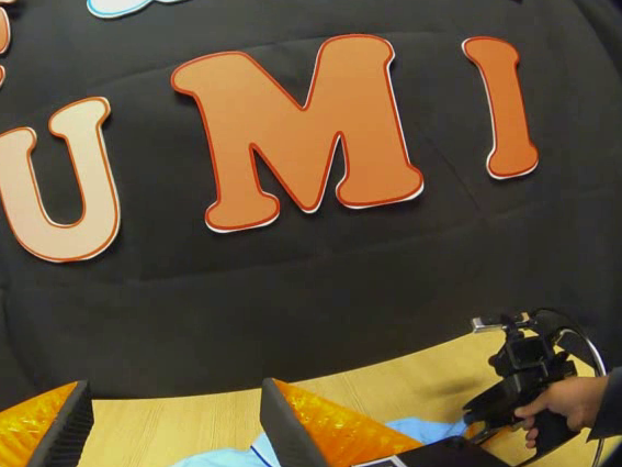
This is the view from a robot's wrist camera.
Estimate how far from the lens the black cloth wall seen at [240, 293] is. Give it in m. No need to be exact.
Approximately 0.60 m

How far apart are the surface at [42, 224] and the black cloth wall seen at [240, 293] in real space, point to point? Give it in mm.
Approximately 403 mm

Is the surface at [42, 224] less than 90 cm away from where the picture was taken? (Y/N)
Y

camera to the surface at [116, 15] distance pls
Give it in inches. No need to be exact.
Approximately 18 in

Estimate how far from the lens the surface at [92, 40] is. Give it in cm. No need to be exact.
Approximately 45 cm

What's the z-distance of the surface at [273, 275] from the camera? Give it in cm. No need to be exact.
Approximately 60 cm

